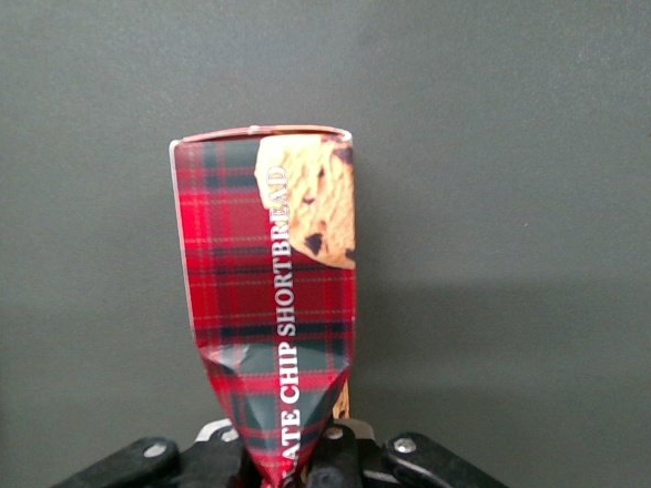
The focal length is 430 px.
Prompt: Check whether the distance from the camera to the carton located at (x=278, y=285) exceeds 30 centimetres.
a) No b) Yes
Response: a

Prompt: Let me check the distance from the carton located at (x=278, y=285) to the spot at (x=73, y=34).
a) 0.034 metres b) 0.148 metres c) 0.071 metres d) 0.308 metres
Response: b

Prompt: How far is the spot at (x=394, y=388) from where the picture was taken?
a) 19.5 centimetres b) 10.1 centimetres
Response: a

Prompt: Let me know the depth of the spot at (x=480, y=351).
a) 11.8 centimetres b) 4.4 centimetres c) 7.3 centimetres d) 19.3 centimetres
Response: d

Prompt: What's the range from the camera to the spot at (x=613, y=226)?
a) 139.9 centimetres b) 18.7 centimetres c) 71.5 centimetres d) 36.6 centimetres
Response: b

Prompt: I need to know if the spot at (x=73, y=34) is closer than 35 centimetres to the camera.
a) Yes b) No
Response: a

